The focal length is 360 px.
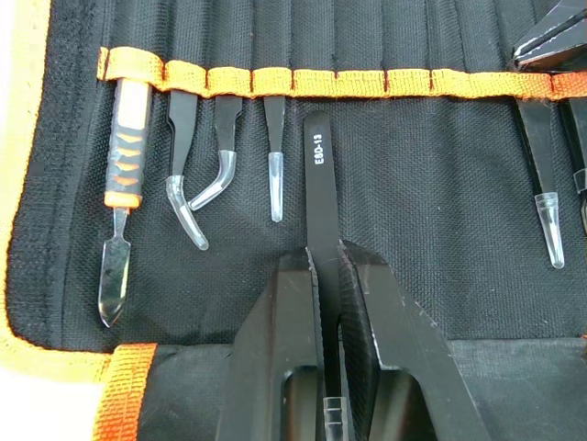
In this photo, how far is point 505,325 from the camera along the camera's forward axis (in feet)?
0.362

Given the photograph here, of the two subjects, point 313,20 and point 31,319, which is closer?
point 31,319

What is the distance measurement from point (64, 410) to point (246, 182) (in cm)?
8.1

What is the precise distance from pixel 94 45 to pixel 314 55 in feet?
0.237

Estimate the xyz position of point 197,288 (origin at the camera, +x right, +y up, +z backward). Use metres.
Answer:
(-0.028, -0.020, -0.107)

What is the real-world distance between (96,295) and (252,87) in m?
0.081

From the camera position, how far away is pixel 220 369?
0.098m

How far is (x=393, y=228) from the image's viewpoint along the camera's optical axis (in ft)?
0.376

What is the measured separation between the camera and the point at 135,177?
0.107 m

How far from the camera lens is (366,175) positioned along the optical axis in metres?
0.119

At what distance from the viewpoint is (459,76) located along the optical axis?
5.01 inches

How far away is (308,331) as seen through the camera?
0.062m

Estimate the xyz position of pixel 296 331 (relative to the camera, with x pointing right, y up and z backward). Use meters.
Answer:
(0.001, -0.019, -0.062)

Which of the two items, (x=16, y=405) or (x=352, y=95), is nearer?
(x=16, y=405)

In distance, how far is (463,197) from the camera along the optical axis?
119mm

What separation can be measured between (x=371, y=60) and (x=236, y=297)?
91 mm

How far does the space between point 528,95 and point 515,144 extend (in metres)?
0.019

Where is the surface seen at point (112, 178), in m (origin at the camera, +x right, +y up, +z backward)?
(-0.053, 0.012, -0.105)

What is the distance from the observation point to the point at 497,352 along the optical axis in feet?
0.352

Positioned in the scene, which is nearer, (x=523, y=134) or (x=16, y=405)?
(x=16, y=405)

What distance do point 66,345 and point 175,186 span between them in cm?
5.4
